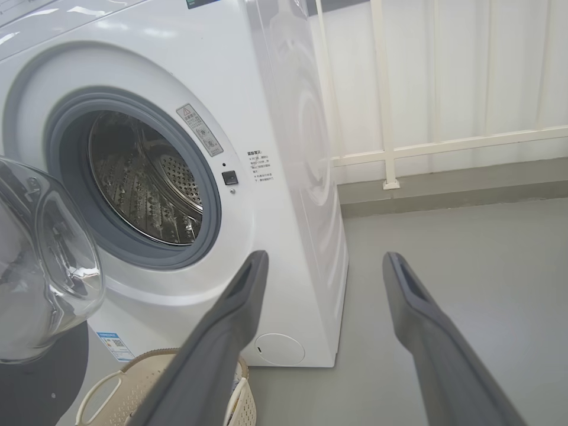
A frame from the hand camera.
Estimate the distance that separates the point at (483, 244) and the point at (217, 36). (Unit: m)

About 0.938m apart.

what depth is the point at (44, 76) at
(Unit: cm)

49.1cm.

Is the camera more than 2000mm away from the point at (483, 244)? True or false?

false

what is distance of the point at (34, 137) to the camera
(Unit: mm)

The point at (34, 137) sits about 552mm away.

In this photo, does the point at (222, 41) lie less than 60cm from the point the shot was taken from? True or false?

true

